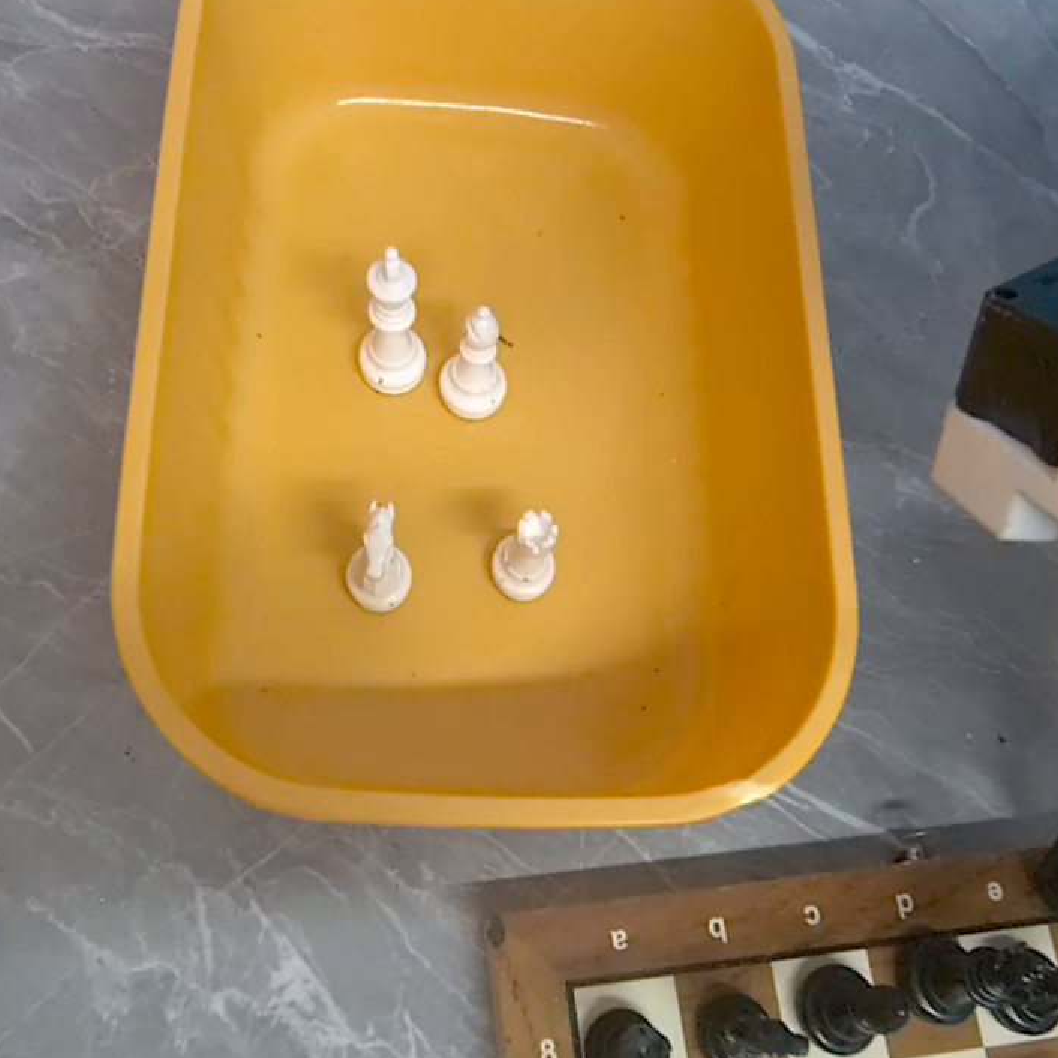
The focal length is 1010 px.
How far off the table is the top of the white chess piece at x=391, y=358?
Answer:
About 44 mm.
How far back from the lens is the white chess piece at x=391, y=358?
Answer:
About 294 mm.
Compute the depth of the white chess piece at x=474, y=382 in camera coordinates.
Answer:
About 296 mm.
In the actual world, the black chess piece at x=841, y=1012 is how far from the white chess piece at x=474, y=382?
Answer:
About 186 mm.
